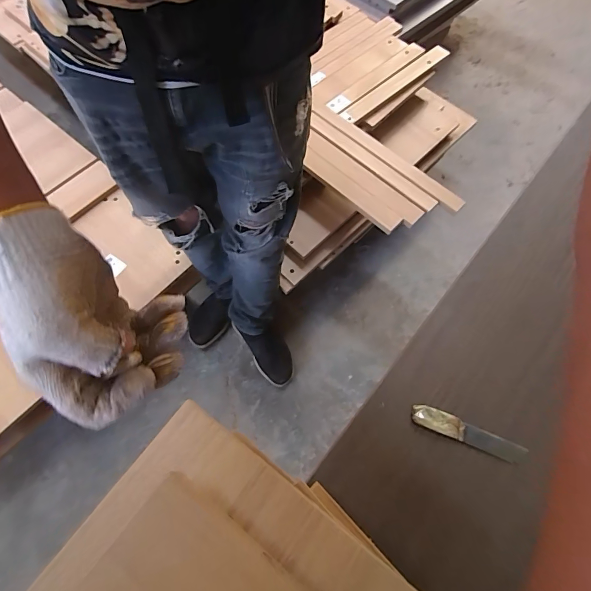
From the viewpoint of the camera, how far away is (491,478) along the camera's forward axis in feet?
1.156

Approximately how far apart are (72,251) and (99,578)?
0.185 metres

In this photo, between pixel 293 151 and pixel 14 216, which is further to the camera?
pixel 293 151

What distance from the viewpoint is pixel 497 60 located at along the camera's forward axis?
1.585 metres

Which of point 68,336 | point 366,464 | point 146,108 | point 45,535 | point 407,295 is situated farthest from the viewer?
point 407,295

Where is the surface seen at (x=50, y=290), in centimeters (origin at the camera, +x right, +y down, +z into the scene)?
(-14.2, -0.3, 21.6)

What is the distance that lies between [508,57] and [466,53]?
255 mm

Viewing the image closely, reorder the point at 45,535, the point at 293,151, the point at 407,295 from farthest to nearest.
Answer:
the point at 407,295
the point at 45,535
the point at 293,151

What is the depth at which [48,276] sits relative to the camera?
219mm

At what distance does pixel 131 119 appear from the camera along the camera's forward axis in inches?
19.68

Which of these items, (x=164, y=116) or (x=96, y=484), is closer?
(x=164, y=116)

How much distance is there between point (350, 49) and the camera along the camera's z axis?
1.084 m

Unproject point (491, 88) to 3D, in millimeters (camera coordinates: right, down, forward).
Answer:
(751, -798, 1438)

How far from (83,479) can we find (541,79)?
208.2cm

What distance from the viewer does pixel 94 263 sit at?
0.261 metres

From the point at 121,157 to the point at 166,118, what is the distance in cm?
12.3

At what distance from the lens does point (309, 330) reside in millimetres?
1067

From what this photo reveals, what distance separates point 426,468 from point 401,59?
113.7 cm

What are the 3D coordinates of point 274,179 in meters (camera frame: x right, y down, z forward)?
(-0.034, -0.189, 0.605)

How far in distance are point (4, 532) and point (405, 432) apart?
979 millimetres

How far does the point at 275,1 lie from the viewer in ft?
1.348

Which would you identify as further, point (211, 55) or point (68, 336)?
point (211, 55)

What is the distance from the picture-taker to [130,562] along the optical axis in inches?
5.44
